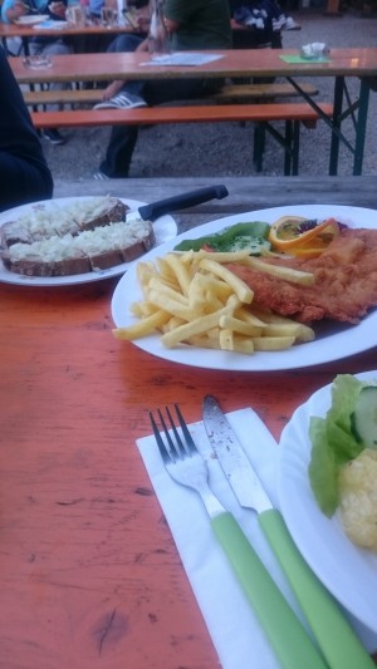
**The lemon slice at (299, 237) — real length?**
Roughly 67 millimetres

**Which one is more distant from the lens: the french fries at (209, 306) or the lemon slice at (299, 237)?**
The lemon slice

